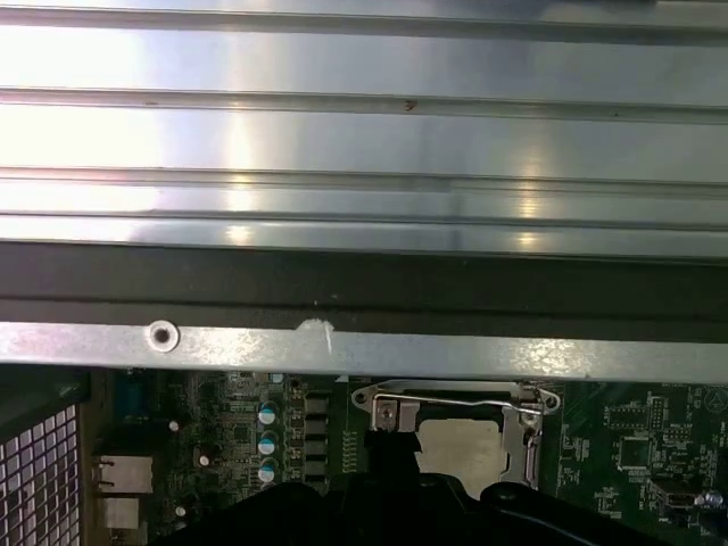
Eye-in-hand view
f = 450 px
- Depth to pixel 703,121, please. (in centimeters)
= 24.1
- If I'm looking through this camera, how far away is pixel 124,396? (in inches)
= 8.4
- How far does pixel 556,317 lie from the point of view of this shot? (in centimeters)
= 6.8
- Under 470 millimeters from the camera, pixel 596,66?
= Yes.
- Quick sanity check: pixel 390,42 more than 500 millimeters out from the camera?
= No.
